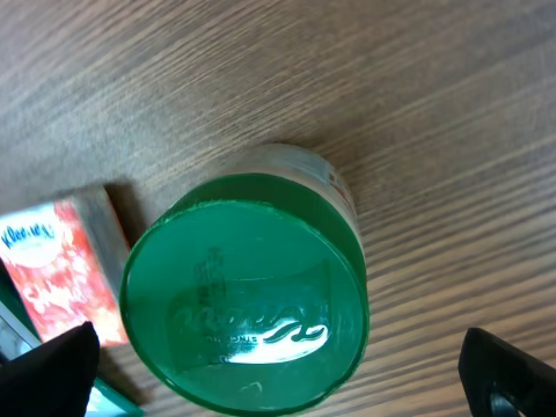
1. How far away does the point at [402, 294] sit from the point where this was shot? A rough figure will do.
About 18 centimeters.
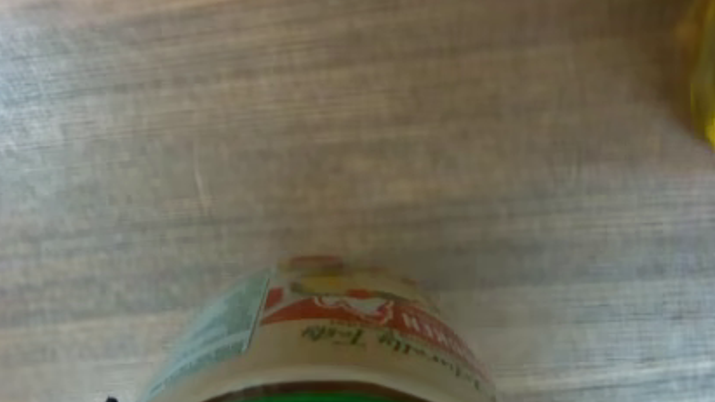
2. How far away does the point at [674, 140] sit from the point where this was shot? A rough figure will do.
About 16 centimeters.
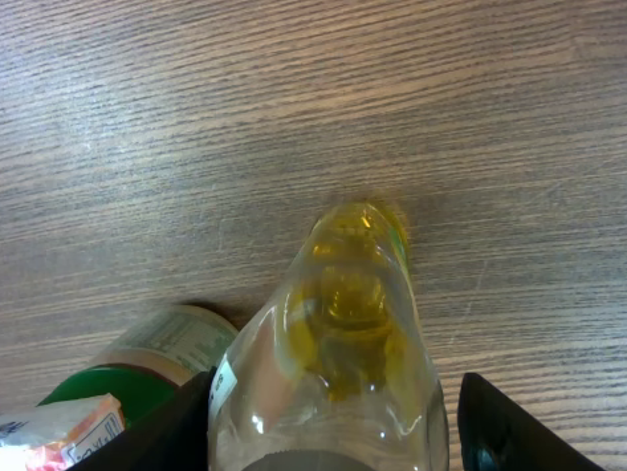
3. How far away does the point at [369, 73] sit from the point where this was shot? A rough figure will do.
About 18 centimeters.
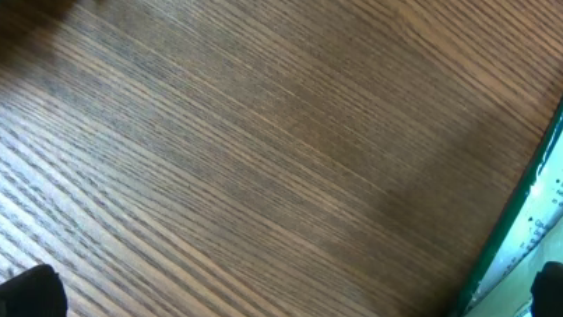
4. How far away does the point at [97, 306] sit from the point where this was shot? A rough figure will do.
About 20 centimeters.
